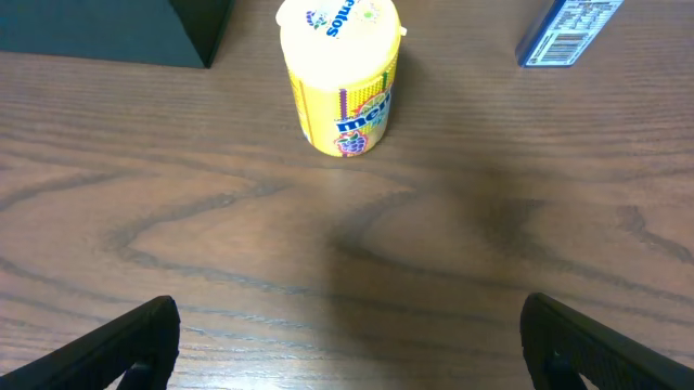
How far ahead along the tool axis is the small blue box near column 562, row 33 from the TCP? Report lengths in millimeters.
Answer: 175 mm from the fingertips.
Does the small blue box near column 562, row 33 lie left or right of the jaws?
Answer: Right, as far as I can tell.
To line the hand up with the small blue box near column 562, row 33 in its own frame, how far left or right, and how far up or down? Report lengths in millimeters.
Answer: The gripper should go 139 mm to the right and 72 mm up.
